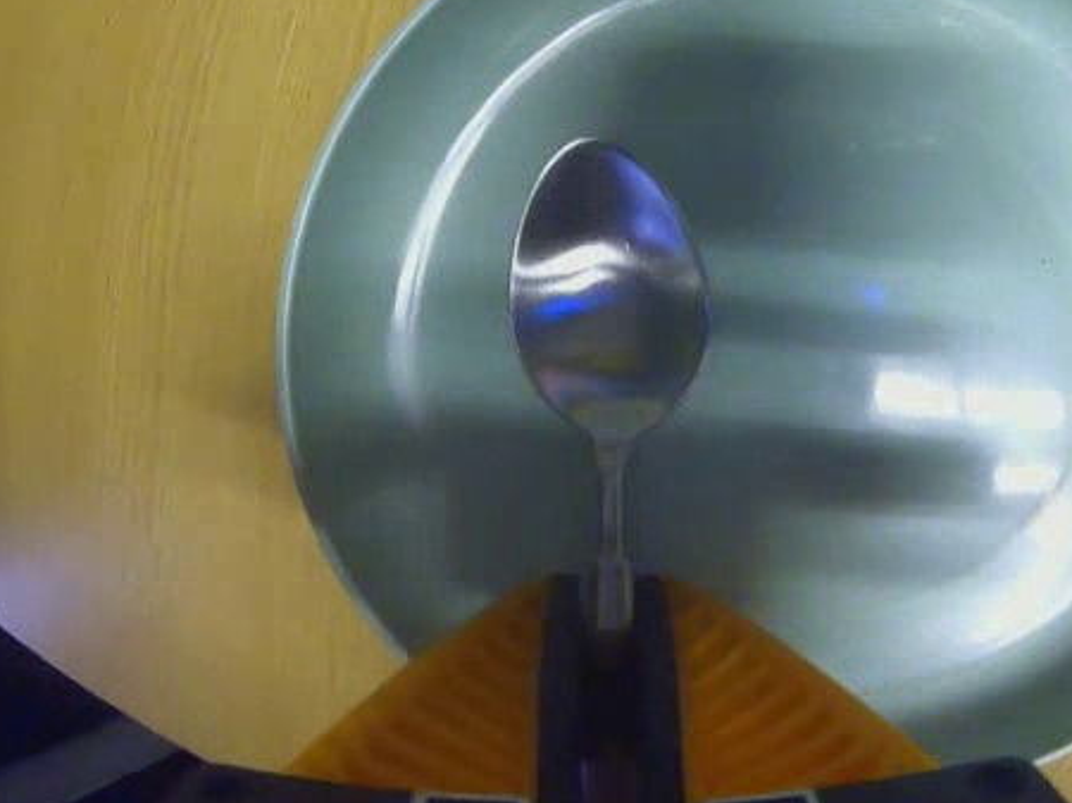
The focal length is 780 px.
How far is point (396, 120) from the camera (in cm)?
15.4
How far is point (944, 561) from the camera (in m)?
0.14
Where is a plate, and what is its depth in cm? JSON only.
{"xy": [985, 463], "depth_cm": 14.3}
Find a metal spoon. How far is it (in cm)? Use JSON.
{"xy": [613, 325], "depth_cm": 14.9}
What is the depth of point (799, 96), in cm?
15.2
